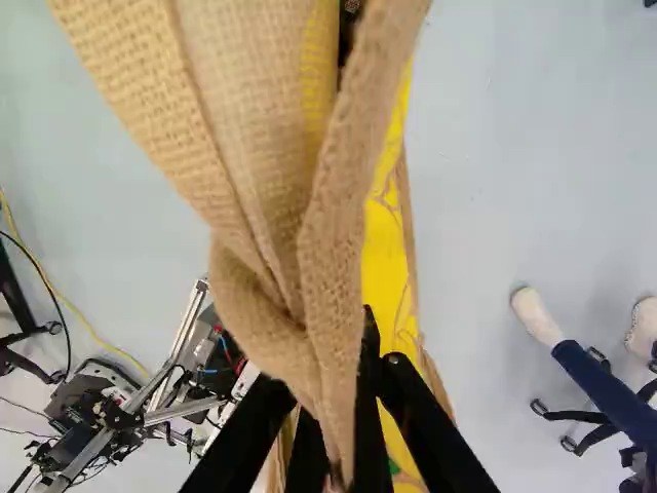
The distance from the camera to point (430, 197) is 98.4 cm.
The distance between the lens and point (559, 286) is 107.3 cm.
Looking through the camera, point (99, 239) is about 111.4 cm away.
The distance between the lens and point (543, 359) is 120.3 cm.
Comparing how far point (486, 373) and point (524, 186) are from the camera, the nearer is point (524, 186).
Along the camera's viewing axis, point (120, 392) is 124.5 cm out.
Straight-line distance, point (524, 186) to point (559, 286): 49.4 cm.
